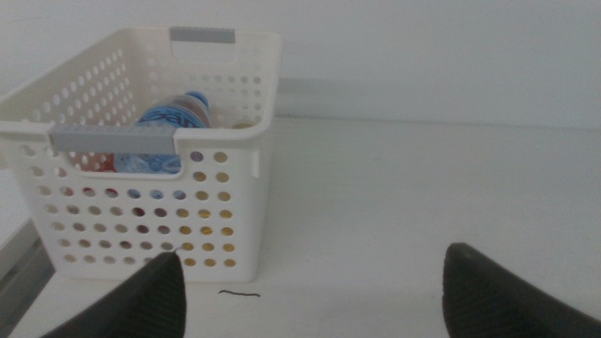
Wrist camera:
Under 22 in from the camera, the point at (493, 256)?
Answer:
yep
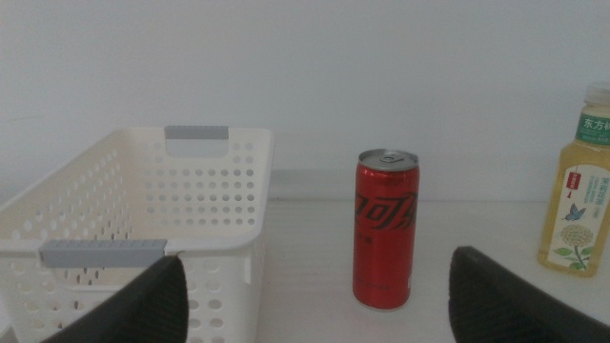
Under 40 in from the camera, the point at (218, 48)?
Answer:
yep
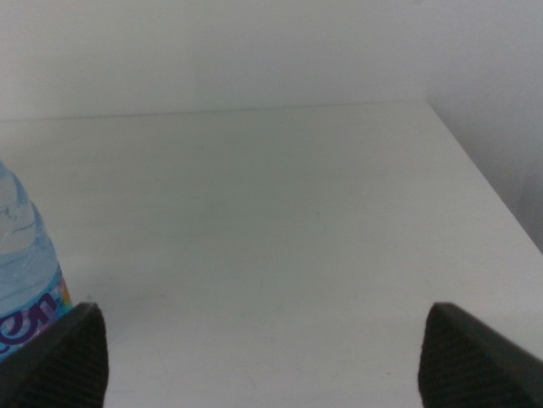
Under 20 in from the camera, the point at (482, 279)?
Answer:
yep
